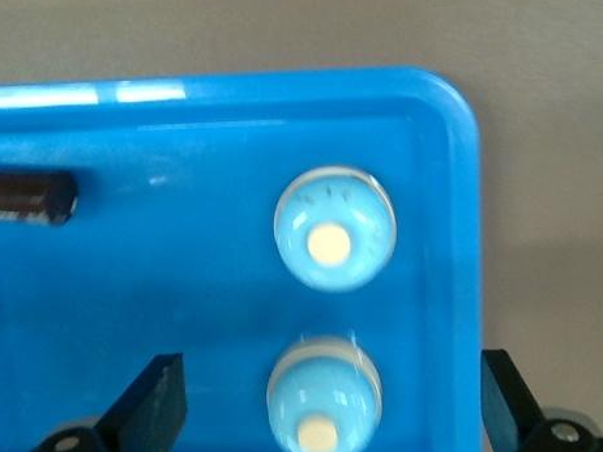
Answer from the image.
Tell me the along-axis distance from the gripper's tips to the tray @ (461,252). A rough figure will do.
9 centimeters from the fingertips.

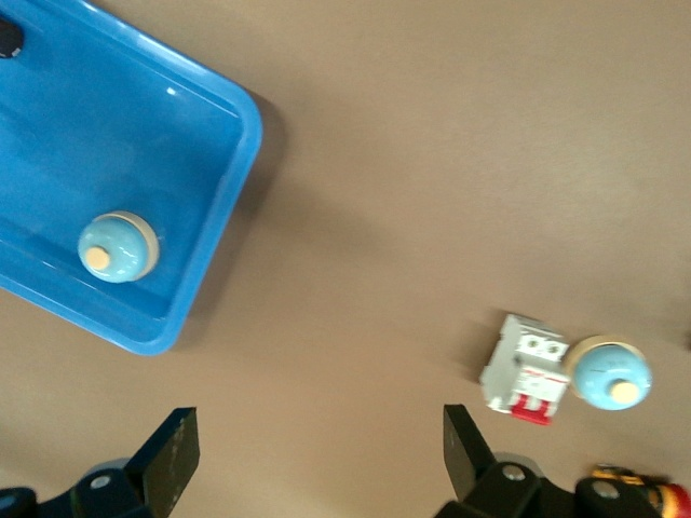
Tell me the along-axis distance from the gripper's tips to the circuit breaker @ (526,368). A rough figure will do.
15 centimeters from the fingertips.

